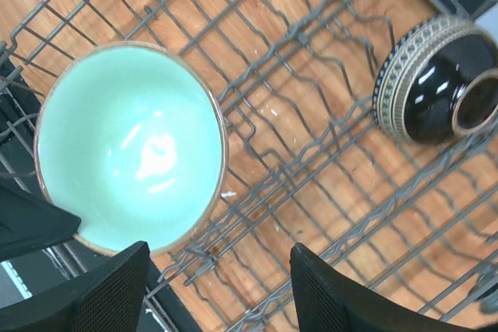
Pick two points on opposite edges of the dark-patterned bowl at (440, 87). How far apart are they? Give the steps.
True size ~ 9.4 cm
Opposite edges: (419, 25), (452, 137)
Size in pixels = sqrt((452 - 419)**2 + (137 - 25)**2) = 117 px
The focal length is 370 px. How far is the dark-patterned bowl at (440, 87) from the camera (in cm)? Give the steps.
Depth = focal length * true size / size in pixels = 370 * 9.4 / 117 = 29.7 cm
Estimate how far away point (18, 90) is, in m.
0.451
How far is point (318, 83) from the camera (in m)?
0.391
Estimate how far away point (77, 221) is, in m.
0.219
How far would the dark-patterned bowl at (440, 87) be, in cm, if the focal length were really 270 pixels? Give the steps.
Depth = focal length * true size / size in pixels = 270 * 9.4 / 117 = 21.7 cm
